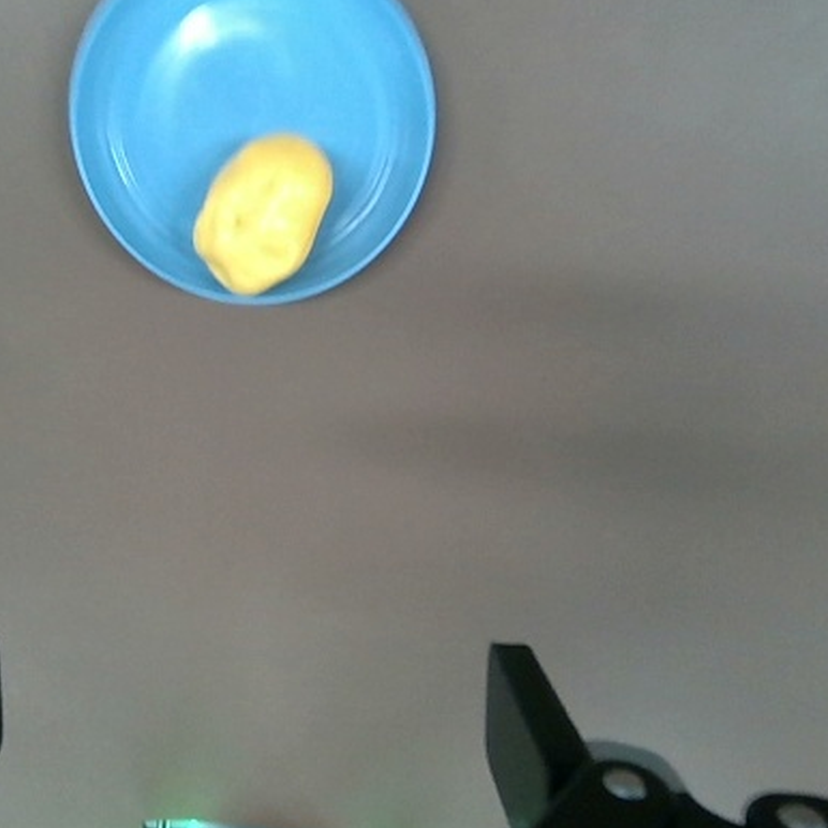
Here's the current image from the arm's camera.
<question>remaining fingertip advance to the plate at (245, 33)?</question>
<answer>About 319 millimetres</answer>
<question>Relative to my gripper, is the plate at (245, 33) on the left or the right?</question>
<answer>Left</answer>
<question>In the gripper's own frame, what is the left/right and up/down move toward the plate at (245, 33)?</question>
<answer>19 millimetres left, 204 millimetres up</answer>
